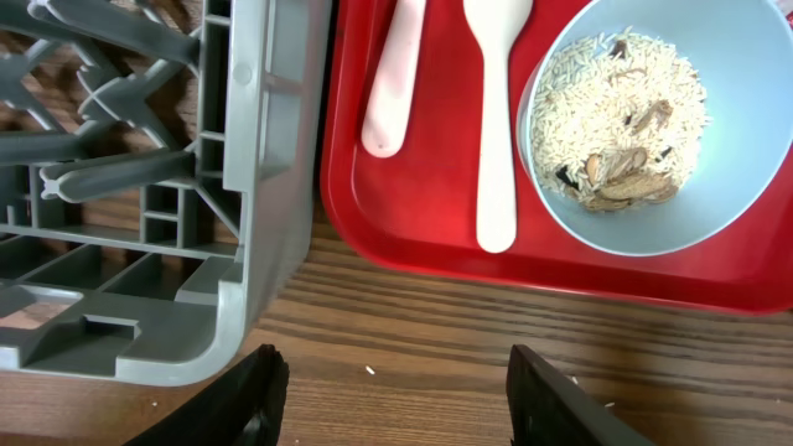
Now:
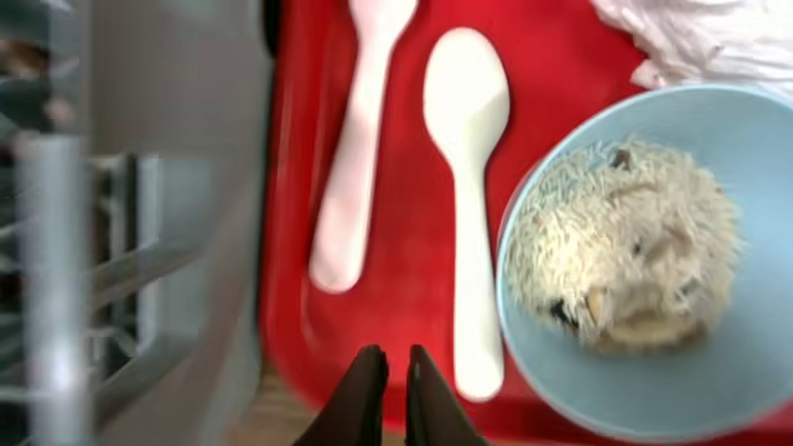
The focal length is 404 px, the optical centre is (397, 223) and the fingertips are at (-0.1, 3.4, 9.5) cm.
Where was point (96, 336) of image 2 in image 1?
[180, 188]
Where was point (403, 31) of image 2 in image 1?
out of view
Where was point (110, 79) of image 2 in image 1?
out of view
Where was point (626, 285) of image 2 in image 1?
[617, 152]
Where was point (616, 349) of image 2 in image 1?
[606, 205]
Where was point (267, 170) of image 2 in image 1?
[330, 43]
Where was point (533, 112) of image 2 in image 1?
[550, 5]
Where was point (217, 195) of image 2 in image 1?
[307, 45]
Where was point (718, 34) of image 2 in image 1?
out of view
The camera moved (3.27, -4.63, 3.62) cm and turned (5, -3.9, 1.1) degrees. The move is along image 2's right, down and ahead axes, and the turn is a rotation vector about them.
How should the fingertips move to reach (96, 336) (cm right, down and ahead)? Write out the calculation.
Match in image 1: (180, 188)
Lens distortion: small
With the camera's turn undone = (180, 188) rotated by (-5, 3.9, -1.1) degrees = (215, 228)
Parallax in x = 215 - 96 = 119 px
Pixels from centre = 215 - 397 = -182 px
Depth = (focal length * move right - pixels from centre * move ahead) / parallax = (404 * 3.27 - (-182) * 3.62) / 119 = (1321.08 - (-658.84)) / 119 = 1979.92 / 119 = 16.6 cm
Right of the camera: about -12.6 cm
Down from the camera: about 4.7 cm
From the fingertips = (right, down, depth) - fingertips = (-12.6, 4.7, 16.6) - (-0.1, 3.4, 9.5) = (-12.5, 1.3, 7.1) cm
Between the fingers? no
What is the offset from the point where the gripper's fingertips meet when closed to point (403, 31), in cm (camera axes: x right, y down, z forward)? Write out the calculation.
Match in image 1: out of view, so can't triangulate
Depth by eye: about 16.0 cm
Right of the camera = (x - centre x) * depth / focal length = (403 - 397) * 16.0 / 404 = 0.2 cm
Down from the camera = (y - centre y) * depth / focal length = (31 - 223) * 16.0 / 404 = -7.6 cm
From the fingertips = (right, down, depth) - fingertips = (0.2, -7.6, 16.0) - (-0.1, 3.4, 9.5) = (0.3, -11.0, 6.5) cm
Between the fingers? no
